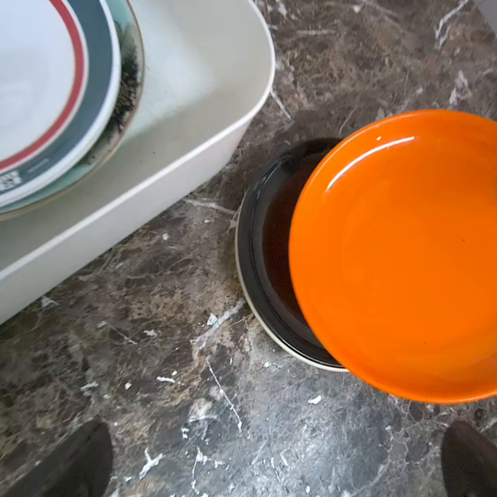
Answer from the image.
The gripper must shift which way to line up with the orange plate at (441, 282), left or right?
Right
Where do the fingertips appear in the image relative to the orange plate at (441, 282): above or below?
Below
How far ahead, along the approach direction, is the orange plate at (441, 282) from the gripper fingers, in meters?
0.103 meters
